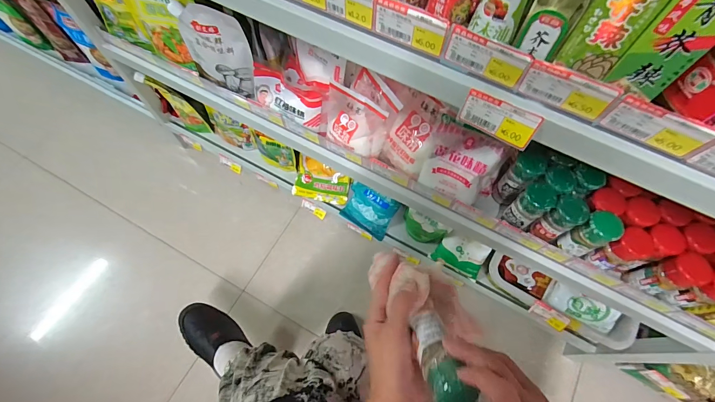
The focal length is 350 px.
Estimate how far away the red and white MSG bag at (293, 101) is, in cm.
58.4
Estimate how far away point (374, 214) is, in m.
0.802
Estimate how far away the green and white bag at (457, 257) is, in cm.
76.0
